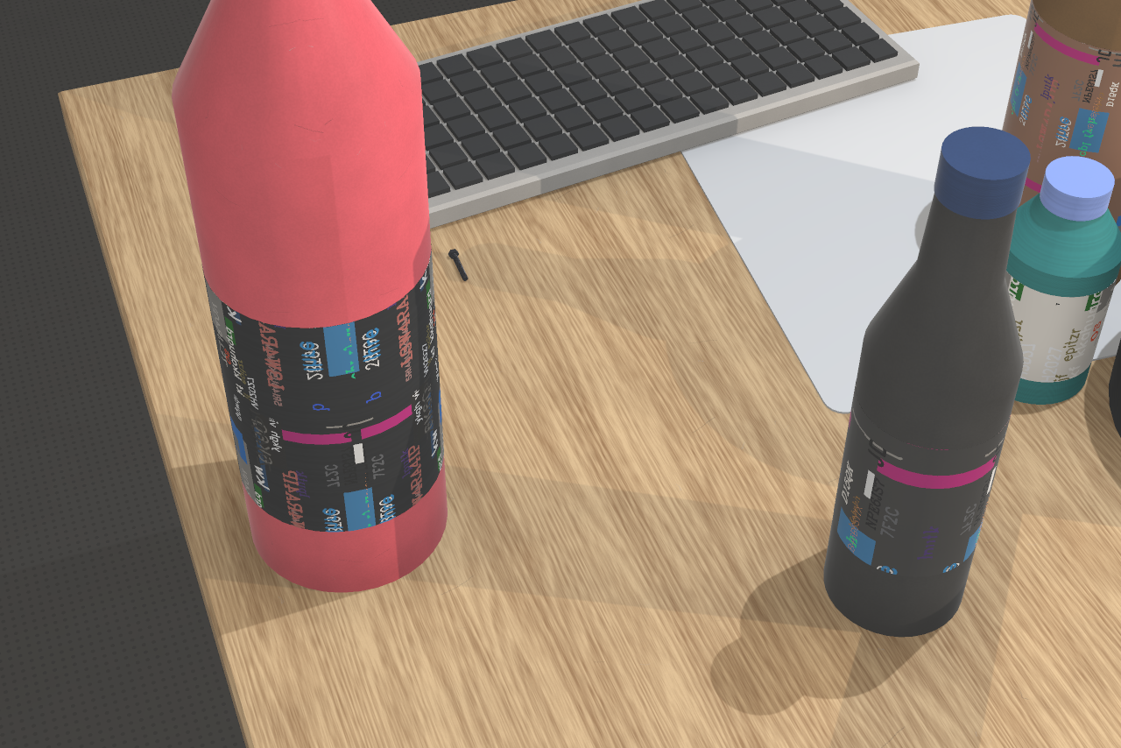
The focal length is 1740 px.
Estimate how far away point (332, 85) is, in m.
0.585
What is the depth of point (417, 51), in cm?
104.5
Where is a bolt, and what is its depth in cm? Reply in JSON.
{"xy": [458, 264], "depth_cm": 90.0}
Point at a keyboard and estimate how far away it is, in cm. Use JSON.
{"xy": [635, 91], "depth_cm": 98.5}
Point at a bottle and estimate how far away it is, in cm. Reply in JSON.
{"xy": [932, 402], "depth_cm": 63.9}
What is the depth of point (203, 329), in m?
0.869
